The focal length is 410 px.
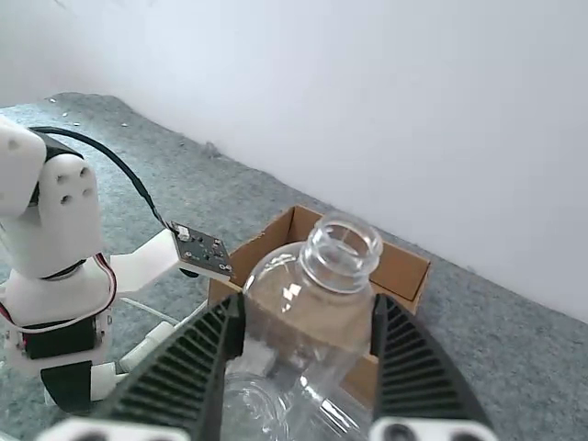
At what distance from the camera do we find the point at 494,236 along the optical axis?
1.558ft

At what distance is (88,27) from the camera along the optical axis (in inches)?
25.63

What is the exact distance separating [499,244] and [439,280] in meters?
0.085

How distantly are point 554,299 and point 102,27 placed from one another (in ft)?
2.382

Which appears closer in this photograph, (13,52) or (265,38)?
(265,38)

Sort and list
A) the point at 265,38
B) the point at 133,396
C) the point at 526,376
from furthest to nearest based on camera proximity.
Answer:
the point at 265,38
the point at 526,376
the point at 133,396

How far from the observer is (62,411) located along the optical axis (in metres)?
0.262

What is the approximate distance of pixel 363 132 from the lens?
49.9cm

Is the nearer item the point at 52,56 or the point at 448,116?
the point at 448,116

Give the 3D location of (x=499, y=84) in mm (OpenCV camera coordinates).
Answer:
(193, -134, 407)

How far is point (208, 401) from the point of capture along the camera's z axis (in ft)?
0.277

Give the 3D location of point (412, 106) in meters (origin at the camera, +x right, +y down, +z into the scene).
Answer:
(0.121, -0.127, 0.458)

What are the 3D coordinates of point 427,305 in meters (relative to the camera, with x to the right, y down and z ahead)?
(0.127, 0.085, 0.420)

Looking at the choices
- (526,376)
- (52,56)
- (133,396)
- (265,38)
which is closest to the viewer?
(133,396)

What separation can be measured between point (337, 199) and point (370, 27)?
21.2 centimetres

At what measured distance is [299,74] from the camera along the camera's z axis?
50.8 cm

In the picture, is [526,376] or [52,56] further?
[52,56]

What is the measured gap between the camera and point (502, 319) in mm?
426

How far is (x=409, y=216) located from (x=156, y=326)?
1.061 ft

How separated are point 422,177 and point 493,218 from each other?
91mm

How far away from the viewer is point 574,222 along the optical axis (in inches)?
16.83

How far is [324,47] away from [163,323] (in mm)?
346

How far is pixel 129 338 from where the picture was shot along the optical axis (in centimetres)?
31.5
